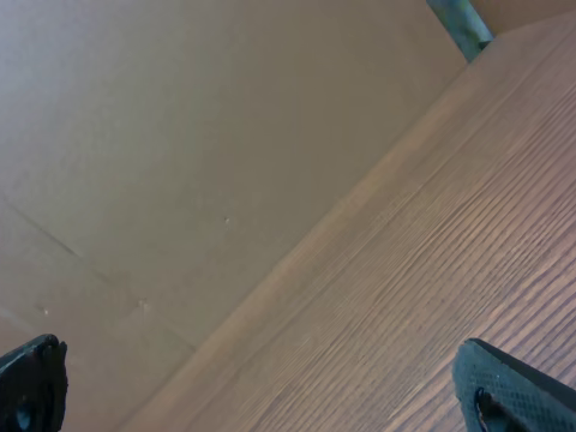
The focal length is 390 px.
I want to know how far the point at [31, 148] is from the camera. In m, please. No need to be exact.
That's 0.53 metres.
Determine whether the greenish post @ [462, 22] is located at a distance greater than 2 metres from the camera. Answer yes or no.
No.
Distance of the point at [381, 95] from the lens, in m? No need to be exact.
I'd say 0.63 metres.
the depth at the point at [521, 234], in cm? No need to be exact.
It's 33 centimetres away.
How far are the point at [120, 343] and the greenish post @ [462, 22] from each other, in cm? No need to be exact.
~77 centimetres
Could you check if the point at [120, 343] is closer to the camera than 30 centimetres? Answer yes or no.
No.
